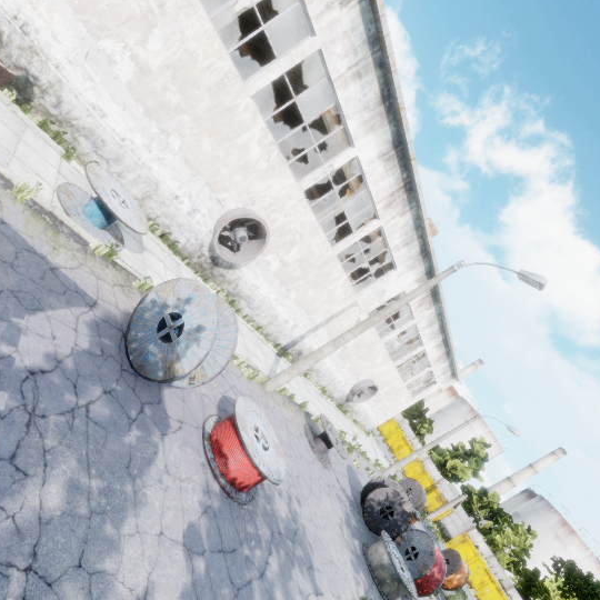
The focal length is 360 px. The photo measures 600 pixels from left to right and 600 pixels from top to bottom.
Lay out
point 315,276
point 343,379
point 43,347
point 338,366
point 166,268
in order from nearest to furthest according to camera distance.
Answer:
point 43,347 < point 166,268 < point 315,276 < point 338,366 < point 343,379

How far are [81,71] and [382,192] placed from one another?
37.9 ft

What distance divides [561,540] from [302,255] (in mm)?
76744

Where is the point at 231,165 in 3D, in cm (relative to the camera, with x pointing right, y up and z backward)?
(-238, 471, -1204)

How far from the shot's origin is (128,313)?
26.0 ft

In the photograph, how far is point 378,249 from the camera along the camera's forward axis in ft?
73.0

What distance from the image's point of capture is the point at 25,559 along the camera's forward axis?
362cm

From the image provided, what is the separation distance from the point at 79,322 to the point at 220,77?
815cm

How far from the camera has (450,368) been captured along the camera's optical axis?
3189 cm

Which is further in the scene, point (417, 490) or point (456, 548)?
point (456, 548)

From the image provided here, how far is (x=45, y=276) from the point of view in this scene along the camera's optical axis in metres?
6.12

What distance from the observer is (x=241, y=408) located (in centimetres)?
834

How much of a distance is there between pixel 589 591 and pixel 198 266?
19.5 m

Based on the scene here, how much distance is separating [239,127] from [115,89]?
12.0 feet

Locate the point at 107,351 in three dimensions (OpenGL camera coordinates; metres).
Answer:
(-3.56, -0.94, -6.54)

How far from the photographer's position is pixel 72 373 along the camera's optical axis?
549 centimetres

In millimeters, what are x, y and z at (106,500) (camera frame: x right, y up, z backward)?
(-2579, -2650, -4822)

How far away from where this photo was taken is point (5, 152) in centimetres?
706

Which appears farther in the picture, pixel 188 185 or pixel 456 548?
pixel 456 548

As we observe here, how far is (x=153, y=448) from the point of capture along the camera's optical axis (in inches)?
246

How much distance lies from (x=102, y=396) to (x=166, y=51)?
899 centimetres

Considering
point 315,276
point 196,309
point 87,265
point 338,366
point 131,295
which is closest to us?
point 196,309

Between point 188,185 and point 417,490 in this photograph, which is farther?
point 417,490
